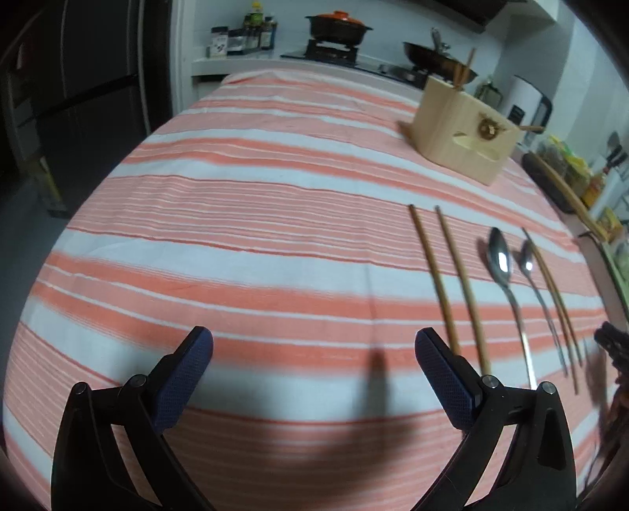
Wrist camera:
Is point [416, 363] farther from the camera than point [289, 188], or is it the other way around?
=> The farther one is point [289, 188].
Do you think point [329, 162] or point [134, 254] is closer to the camera?
=> Point [134, 254] is the nearer one.
Between point [181, 284] and point [255, 197], which is nearer the lens?
=> That would be point [181, 284].
Estimate the camera's range to point [203, 222].
=> I'd say 6.9 inches.
I'm wondering how far point [134, 254] is from point [181, 284].
=> roughly 2.1 inches
Point [289, 188] to point [255, 197], how far?
=> roughly 1.3 inches
